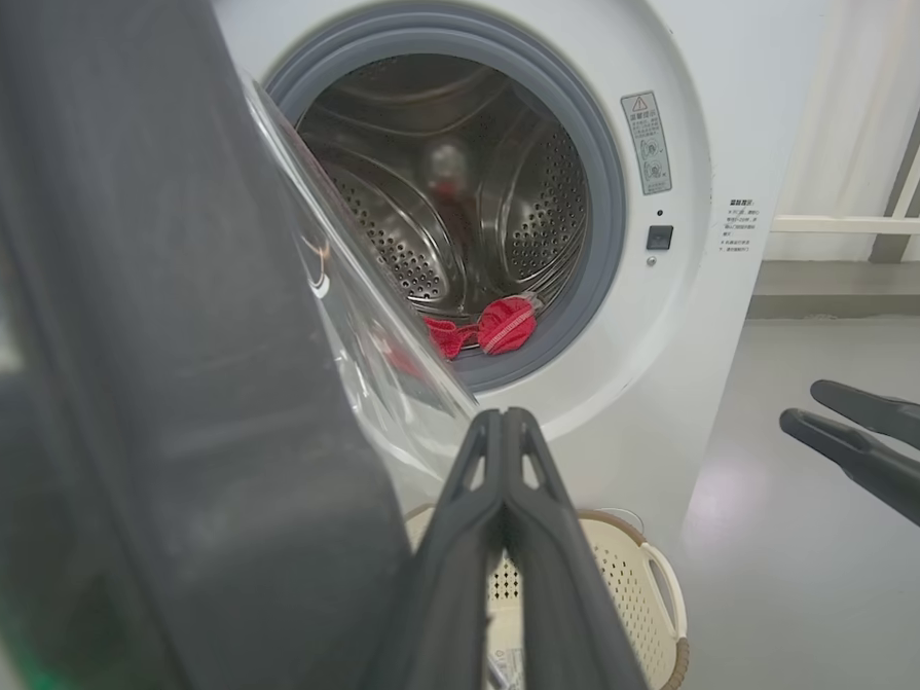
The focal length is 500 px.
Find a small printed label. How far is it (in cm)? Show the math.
Position in the image: (637, 104)
Edge pixels: (636, 94), (660, 191)
Size in pixels = √((660 - 636)² + (191 - 94)²) = 100 px
Physical size ≈ 7.8 cm
Distance from the camera = focal length × physical size / size in pixels = 500 × 7.8 / 100 = 39.0 cm
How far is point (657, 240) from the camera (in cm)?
44.5
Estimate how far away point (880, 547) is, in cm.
78.5
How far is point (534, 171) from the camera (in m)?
0.753
